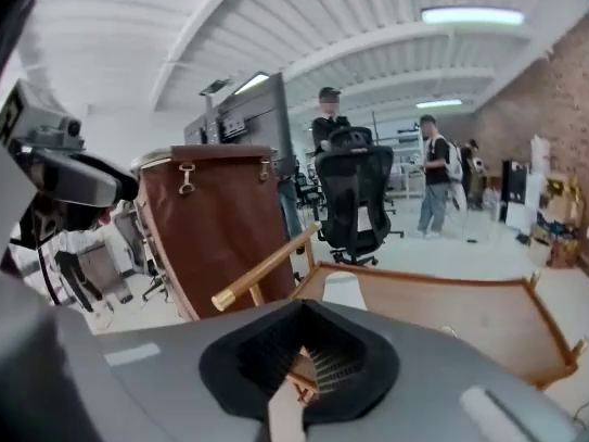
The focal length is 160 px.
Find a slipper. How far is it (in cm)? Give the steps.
Pixel: (343, 290)
Edge pixels: (324, 284), (362, 292)
Apparent size = √((362 - 324)² + (292 - 284)²) = 39 px
Physical size ≈ 10.2 cm
Distance from the camera = focal length · physical size / apparent size = 160 · 10.2 / 39 = 41.8 cm
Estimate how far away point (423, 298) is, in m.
0.320
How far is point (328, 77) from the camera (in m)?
2.682
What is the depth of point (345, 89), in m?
3.131
